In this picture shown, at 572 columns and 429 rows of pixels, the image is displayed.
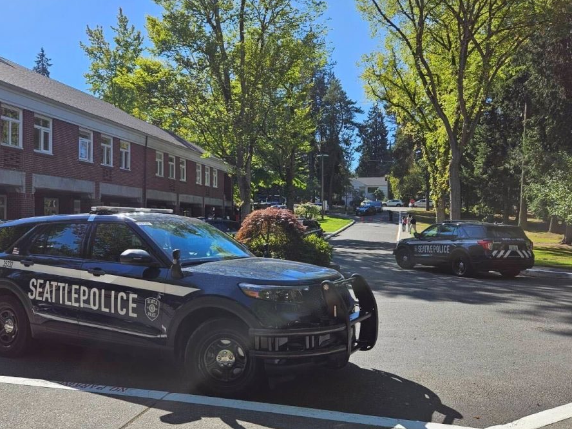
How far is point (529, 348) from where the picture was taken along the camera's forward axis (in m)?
6.58

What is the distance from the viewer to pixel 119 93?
4550 centimetres

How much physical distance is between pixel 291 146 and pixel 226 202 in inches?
486

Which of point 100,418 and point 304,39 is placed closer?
point 100,418

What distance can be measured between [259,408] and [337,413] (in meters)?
0.67

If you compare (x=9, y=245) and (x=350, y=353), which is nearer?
(x=350, y=353)

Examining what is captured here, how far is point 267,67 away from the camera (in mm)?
23656

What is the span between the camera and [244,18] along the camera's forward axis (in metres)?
24.5

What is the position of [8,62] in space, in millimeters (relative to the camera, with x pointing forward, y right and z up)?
(23862, -13987, 7635)

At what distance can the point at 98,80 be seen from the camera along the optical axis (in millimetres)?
48518

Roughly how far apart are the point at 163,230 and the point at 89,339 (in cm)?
140

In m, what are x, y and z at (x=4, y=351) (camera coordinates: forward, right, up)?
(5.63, -3.36, -1.63)

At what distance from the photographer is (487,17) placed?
71.7ft

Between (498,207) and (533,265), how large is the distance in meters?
28.6

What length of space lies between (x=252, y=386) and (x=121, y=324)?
59.6 inches

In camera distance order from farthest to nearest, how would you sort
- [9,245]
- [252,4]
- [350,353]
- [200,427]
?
1. [252,4]
2. [9,245]
3. [350,353]
4. [200,427]

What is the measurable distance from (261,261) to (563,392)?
3213 millimetres

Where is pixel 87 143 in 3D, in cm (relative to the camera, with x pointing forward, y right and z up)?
(2393, -993, 352)

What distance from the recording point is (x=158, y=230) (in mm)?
5310

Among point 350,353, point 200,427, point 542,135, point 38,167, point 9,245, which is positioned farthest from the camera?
point 542,135

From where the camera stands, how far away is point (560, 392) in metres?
4.90

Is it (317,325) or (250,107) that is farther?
(250,107)

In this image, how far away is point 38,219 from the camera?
5.98 metres
